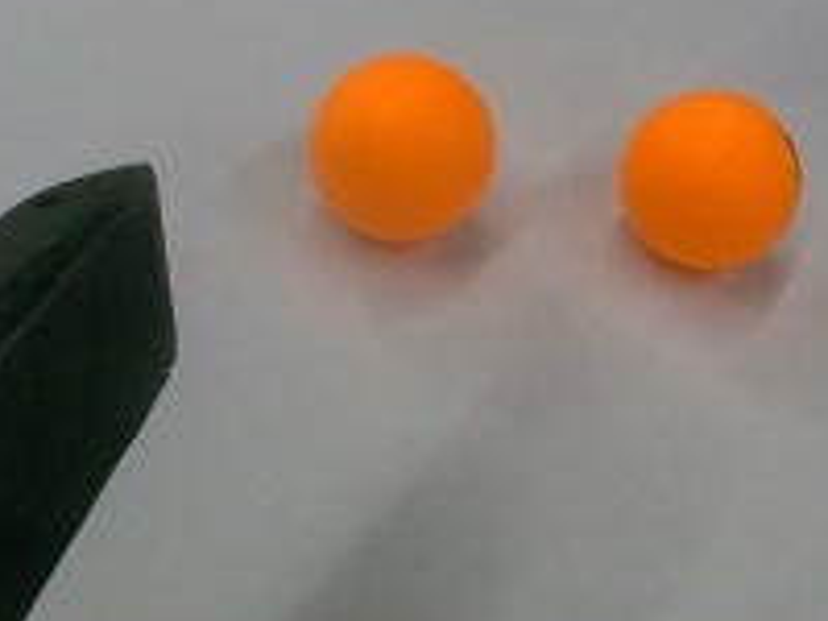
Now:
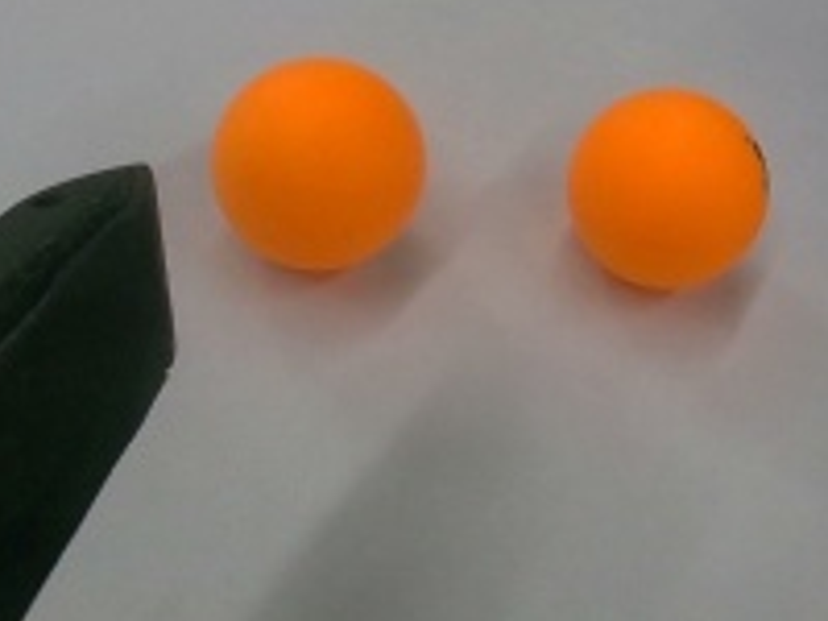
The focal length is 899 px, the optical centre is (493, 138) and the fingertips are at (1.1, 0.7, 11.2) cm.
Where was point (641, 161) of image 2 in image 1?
[686, 153]
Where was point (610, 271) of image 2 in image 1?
[656, 252]
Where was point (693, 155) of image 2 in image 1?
[733, 148]
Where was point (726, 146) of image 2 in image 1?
[763, 141]
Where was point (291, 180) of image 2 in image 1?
[382, 157]
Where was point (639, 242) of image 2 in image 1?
[683, 226]
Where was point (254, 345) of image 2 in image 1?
[336, 309]
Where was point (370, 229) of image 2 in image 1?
[446, 207]
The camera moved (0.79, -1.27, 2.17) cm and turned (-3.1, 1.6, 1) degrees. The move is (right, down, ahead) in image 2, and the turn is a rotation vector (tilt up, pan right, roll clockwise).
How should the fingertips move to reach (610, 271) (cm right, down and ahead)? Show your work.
In image 1: (656, 252)
Lens distortion: small
Without the rotation = (656, 252) rotated by (3.1, -1.6, -1) degrees = (631, 200)
Parallax in y = 200 - 271 = -71 px
Pixels from centre = 200 - 138 = 62 px
Depth = (focal length · move down - pixels from centre · move ahead) / parallax = (899 · (-1.27) - 62 · 2.17) / (-71) = (-1141.73 - 134.54) / (-71) = -1276.27 / (-71) = 18.0 cm
Right of the camera = (x - centre x) · depth / focal length = (610 - 493) · 18.0 / 899 = 2.3 cm
Down from the camera = (y - centre y) · depth / focal length = (271 - 138) · 18.0 / 899 = 2.7 cm
From the fingertips = (right, down, depth) - fingertips = (2.3, 2.7, 18.0) - (1.1, 0.7, 11.2) = (1.2, 2.0, 6.8) cm
Between the fingers? no
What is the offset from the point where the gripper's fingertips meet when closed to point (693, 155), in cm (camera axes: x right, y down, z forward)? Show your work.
In image 1: (733, 148)
Lens distortion: small
Without the rotation = (733, 148) rotated by (3.1, -1.6, -1) degrees = (706, 95)
Parallax in y = 95 - 155 = -60 px
Pixels from centre = 95 - 138 = -43 px
Depth = (focal length · move down - pixels from centre · move ahead) / parallax = (899 · (-1.27) - (-43) · 2.17) / (-60) = (-1141.73 - (-93.31)) / (-60) = -1048.42 / (-60) = 17.5 cm
Right of the camera = (x - centre x) · depth / focal length = (693 - 493) · 17.5 / 899 = 3.9 cm
Down from the camera = (y - centre y) · depth / focal length = (155 - 138) · 17.5 / 899 = 0.3 cm
From the fingertips = (right, down, depth) - fingertips = (3.9, 0.3, 17.5) - (1.1, 0.7, 11.2) = (2.8, -0.4, 6.3) cm
Between the fingers? no
